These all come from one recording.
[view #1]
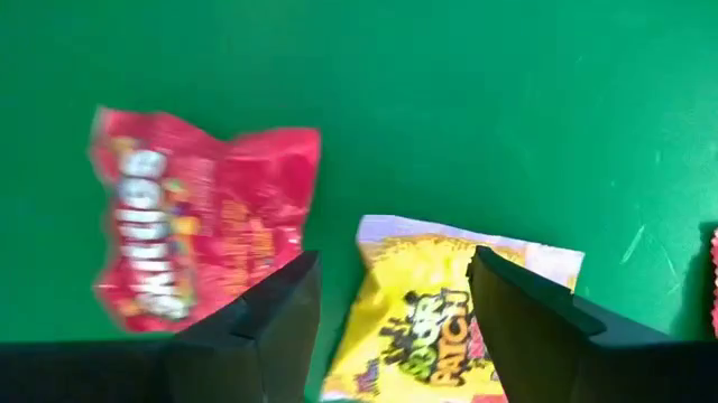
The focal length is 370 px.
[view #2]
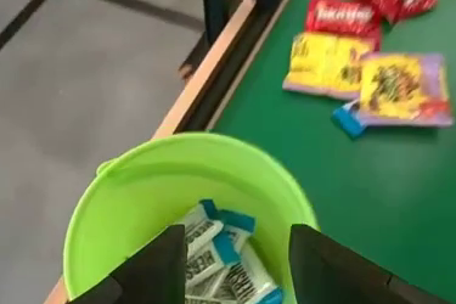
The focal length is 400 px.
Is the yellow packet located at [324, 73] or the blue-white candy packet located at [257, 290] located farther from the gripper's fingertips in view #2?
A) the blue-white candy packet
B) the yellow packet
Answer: B
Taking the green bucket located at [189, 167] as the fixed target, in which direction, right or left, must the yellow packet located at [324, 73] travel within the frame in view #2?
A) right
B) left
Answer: B
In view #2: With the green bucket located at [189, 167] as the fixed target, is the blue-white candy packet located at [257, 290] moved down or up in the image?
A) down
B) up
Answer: B
